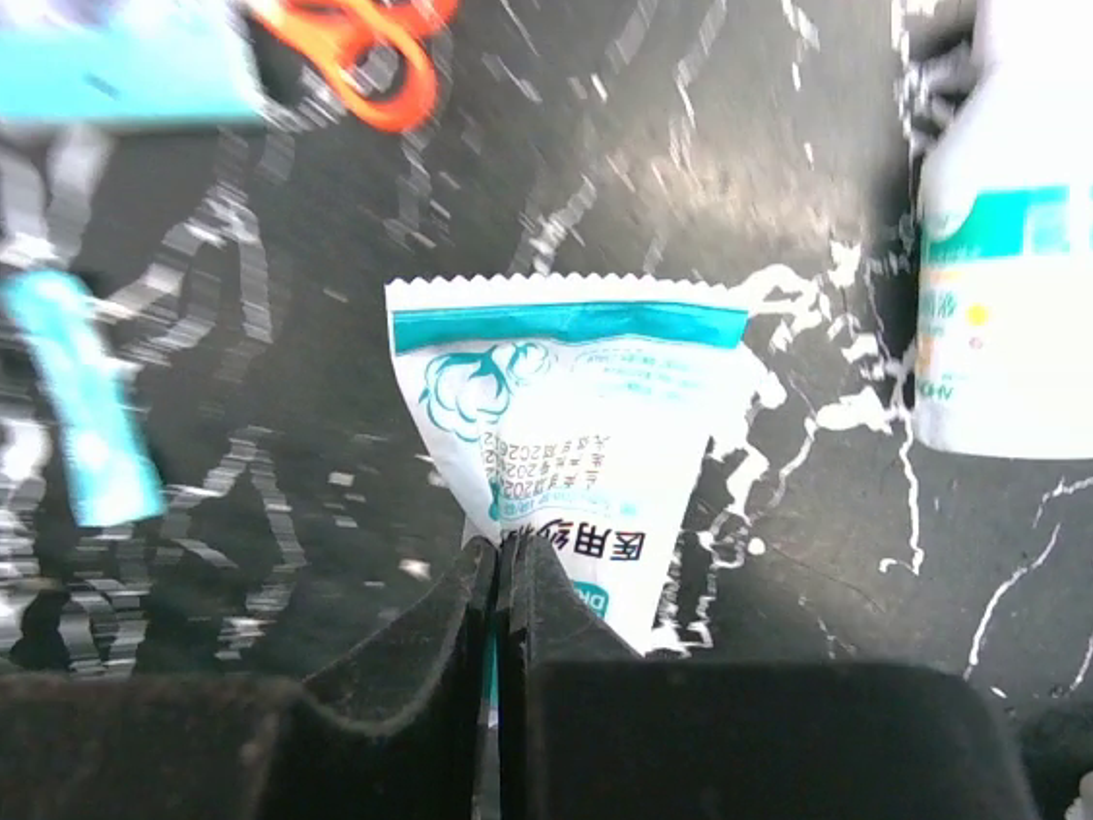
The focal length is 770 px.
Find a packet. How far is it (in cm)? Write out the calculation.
Location: (566, 394)
Endpoints: (406, 399), (697, 473)
Span in the image = √((697 - 406)² + (473 - 399)²) = 300 px
Real span ≈ 5.4 cm
Distance = focal length · real span / span in the image = 770 · 5.4 / 300 = 13.9 cm
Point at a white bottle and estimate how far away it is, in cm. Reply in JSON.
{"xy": [1039, 204], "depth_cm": 14.5}
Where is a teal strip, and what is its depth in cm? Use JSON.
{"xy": [574, 322], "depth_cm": 12.7}
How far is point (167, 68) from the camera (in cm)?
19.1
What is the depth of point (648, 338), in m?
0.130
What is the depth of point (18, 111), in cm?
20.0
